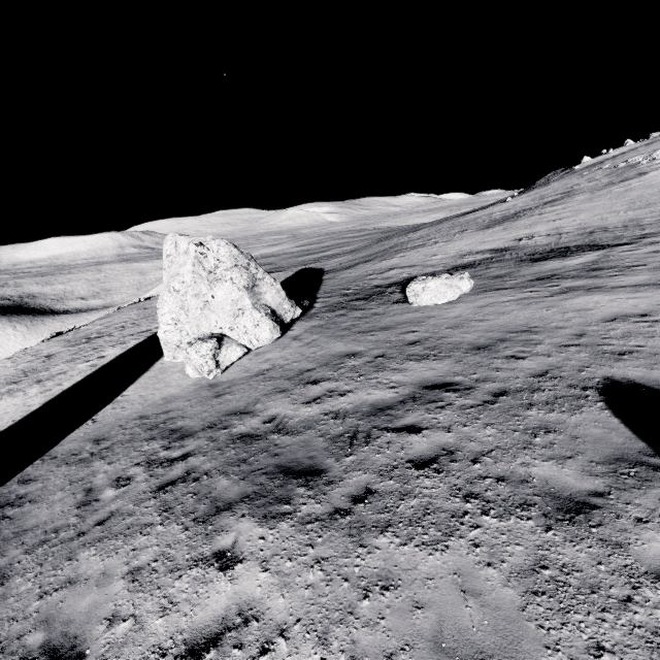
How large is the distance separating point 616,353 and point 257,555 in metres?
9.30

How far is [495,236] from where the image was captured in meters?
27.1

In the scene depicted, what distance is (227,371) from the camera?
14312 millimetres

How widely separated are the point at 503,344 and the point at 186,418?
10346 mm

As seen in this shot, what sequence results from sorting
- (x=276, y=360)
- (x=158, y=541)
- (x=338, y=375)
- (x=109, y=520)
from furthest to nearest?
(x=276, y=360)
(x=338, y=375)
(x=109, y=520)
(x=158, y=541)

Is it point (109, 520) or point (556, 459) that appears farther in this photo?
point (109, 520)

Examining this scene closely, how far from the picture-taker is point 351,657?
362 centimetres

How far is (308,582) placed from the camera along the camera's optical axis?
446 cm

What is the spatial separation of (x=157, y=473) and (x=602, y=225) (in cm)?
2873

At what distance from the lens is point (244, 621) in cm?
424

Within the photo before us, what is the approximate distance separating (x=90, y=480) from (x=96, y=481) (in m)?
0.33

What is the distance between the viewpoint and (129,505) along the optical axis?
24.3 ft

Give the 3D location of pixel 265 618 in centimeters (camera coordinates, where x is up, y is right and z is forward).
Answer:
(-367, -82, 420)

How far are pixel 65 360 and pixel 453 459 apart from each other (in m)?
32.2

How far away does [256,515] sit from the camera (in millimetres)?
5711

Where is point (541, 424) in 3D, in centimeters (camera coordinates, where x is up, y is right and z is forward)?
(-183, 410, 638)

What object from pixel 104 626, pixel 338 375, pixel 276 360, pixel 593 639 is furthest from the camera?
pixel 276 360

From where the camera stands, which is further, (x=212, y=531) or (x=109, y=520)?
(x=109, y=520)

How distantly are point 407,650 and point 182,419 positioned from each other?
31.0 feet

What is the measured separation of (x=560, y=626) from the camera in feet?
11.5

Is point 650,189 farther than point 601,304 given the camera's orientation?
Yes

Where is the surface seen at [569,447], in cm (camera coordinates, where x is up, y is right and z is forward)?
(-203, 416, 573)

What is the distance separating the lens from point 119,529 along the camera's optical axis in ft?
22.1
